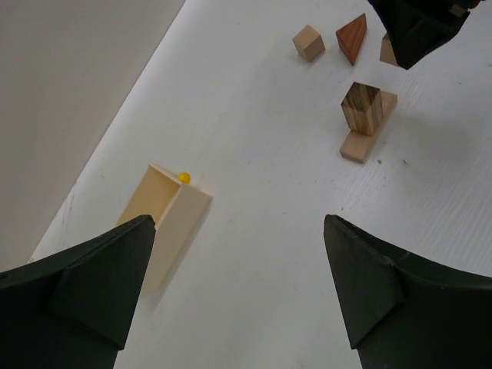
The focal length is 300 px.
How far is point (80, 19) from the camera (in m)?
0.48
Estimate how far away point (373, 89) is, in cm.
30.8
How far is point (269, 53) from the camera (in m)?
0.48
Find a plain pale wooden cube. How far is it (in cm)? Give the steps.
Location: (308, 41)
Edge pixels: (299, 33), (320, 54)
Apparent size = sqrt((320 - 299)**2 + (54 - 33)**2) = 30 px
Physical size ~ 4.2 cm
Distance from the camera = focal length * physical size / apparent size = 300 * 4.2 / 30 = 42.0 cm
